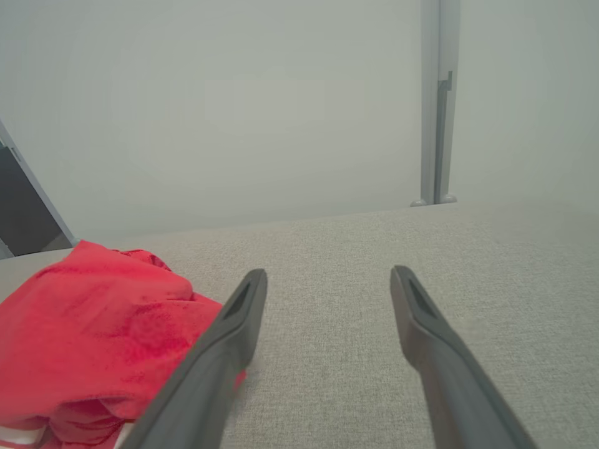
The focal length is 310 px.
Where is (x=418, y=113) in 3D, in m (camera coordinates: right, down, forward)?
(0.245, -0.230, 0.618)

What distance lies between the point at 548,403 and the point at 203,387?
0.728ft

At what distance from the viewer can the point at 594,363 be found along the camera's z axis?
0.189m

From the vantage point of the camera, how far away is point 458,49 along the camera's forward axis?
0.560m

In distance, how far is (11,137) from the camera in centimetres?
72.3

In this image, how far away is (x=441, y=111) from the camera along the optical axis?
614 millimetres

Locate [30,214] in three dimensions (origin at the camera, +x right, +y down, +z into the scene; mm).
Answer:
(-992, -38, 1184)

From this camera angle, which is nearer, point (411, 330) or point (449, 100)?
point (411, 330)

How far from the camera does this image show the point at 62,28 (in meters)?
0.592

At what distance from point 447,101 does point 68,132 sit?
0.818 m

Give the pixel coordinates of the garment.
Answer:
[82, 337]

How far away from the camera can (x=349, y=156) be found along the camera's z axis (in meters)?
0.673

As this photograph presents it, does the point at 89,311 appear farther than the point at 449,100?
No

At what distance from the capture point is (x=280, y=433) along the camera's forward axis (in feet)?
0.635

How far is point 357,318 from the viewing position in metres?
0.258

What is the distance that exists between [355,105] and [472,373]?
0.627 metres

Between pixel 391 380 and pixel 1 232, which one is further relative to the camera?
pixel 1 232

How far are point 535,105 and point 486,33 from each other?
18.5 cm
